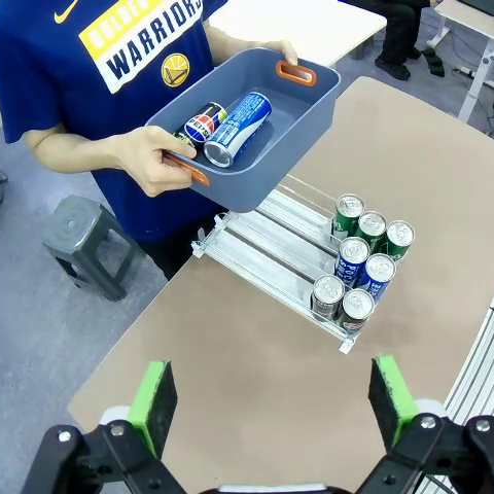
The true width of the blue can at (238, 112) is 5 centimeters.
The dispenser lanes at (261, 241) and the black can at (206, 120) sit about 31 centimeters from each other.
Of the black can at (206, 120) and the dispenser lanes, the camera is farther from the dispenser lanes.
